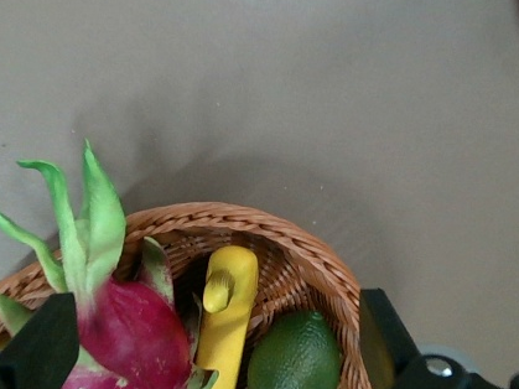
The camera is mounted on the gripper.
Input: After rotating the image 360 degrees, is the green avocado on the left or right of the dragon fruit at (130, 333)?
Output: Right.
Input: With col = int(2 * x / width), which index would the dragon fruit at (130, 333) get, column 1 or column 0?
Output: Column 0.
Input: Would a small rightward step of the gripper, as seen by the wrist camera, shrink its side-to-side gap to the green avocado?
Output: Yes.
